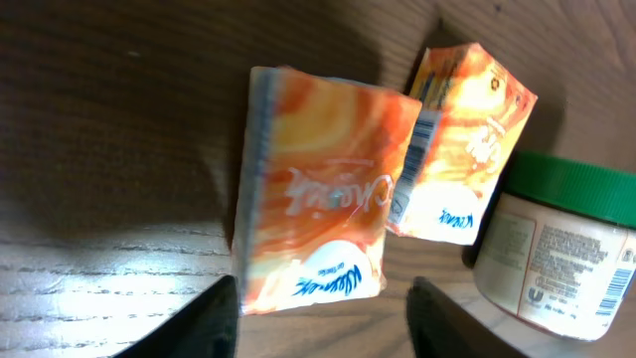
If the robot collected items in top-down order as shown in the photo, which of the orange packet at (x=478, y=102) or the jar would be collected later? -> The jar
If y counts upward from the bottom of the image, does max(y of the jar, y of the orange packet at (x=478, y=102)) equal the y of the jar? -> No
